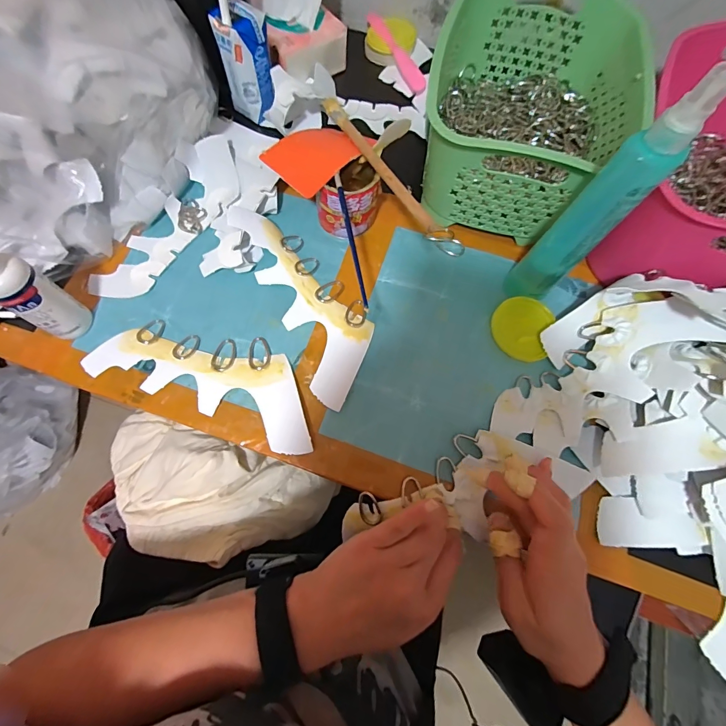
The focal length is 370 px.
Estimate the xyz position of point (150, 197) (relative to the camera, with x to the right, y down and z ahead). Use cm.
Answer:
(-22.6, -17.6, 37.2)

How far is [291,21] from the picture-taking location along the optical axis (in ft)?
1.438

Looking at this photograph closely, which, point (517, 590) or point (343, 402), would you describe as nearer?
point (517, 590)

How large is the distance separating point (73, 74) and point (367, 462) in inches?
16.78

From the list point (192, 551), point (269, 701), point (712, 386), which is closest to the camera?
point (269, 701)

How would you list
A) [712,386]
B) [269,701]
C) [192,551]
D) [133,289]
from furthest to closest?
[192,551], [133,289], [712,386], [269,701]

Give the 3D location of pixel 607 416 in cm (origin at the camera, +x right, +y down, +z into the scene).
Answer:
(21.1, 4.5, 33.1)

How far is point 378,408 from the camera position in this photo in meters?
0.346

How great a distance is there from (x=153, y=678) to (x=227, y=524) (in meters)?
0.184

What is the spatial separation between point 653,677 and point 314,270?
3.876 ft

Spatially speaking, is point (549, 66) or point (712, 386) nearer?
point (712, 386)

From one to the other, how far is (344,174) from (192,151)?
177mm

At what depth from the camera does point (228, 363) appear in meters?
0.348

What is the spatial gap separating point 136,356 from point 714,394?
1.604 feet

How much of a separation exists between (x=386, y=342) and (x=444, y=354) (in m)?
0.057

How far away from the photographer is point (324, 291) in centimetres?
37.7

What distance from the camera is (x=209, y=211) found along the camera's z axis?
39.4 cm

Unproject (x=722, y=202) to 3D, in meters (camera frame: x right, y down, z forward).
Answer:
(0.397, -0.179, 0.419)

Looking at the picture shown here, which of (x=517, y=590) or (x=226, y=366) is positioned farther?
(x=226, y=366)

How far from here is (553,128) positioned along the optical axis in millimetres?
406

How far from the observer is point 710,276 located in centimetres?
32.1

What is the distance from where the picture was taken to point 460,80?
0.448 meters

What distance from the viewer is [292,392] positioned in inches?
13.26
